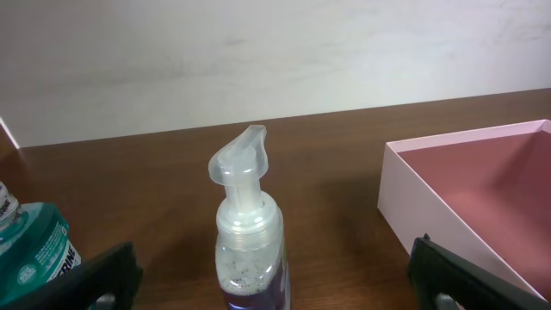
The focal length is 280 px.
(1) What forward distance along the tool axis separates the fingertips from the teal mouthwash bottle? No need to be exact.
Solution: 6 centimetres
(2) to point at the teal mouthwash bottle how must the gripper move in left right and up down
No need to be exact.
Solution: Left by 15 centimetres, down by 6 centimetres
